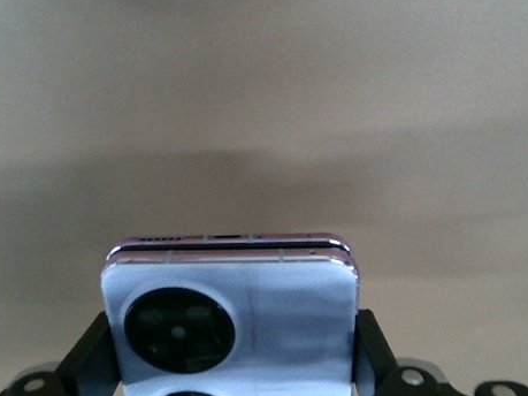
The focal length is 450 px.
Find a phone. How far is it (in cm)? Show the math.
Location: (232, 336)
Endpoints: (113, 334), (353, 334)
Size in the image = 353 - 113 = 240 px
Real size: about 7.2 cm
Distance = focal length * real size / size in the image = 450 * 7.2 / 240 = 13.5 cm
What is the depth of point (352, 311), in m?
0.130
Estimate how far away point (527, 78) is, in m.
0.193
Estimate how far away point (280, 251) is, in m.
0.129
